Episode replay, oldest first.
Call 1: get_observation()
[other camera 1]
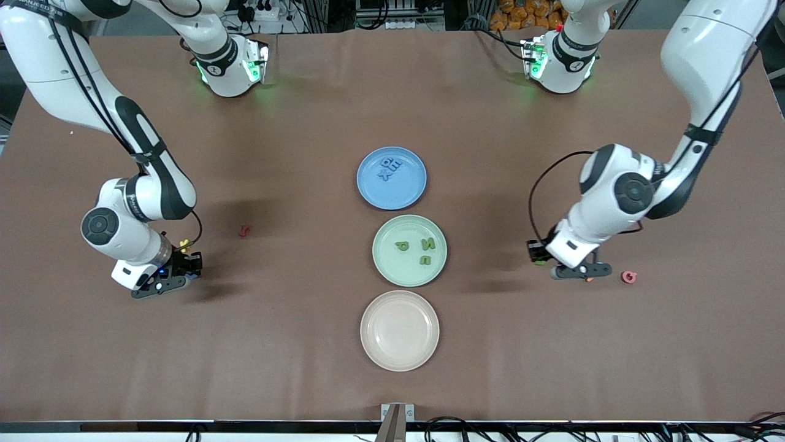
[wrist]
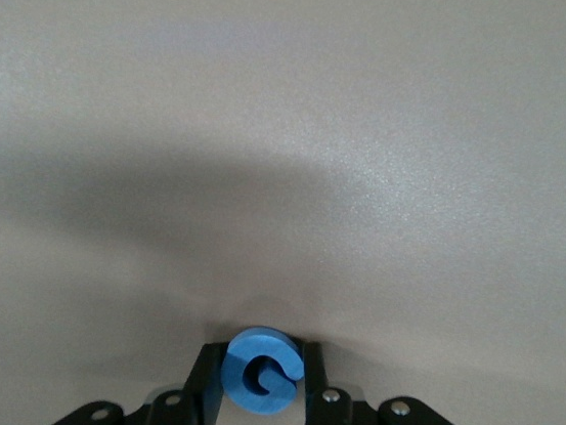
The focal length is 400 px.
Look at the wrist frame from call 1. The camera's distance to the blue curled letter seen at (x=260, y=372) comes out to 15.2 centimetres.
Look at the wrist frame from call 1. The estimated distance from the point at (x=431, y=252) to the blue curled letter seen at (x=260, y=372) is 8.2 centimetres.
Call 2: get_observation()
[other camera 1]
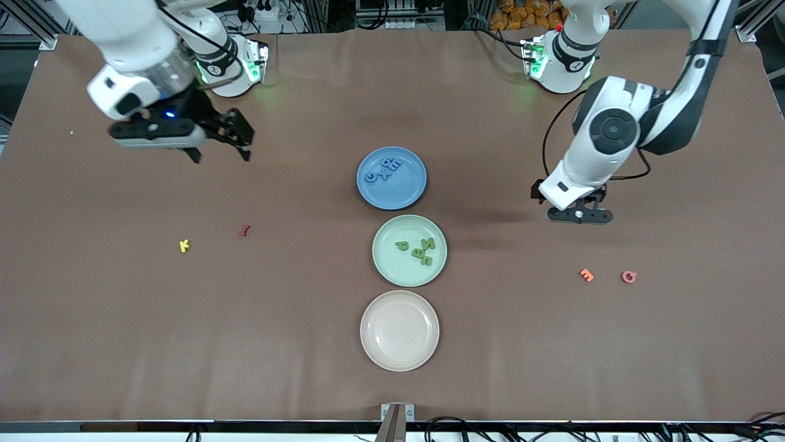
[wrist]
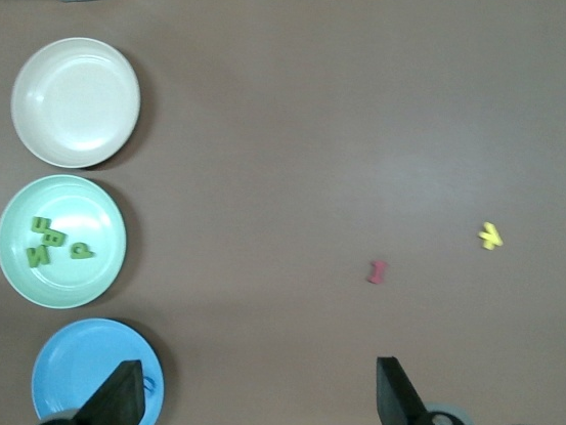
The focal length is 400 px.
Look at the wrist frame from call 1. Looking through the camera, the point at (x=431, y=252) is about 15.5 centimetres away.
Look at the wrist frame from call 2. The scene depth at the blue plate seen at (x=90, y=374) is 59.6 centimetres.
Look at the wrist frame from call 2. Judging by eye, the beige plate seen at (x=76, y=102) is 61.8 centimetres from the camera.
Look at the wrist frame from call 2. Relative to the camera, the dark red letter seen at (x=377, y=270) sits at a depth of 56.8 centimetres.
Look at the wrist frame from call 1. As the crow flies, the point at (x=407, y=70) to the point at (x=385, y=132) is 2.5 centimetres.
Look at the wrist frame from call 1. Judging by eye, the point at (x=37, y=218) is 15.1 centimetres from the camera.
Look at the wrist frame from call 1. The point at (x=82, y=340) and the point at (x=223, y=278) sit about 6.1 centimetres from each other.
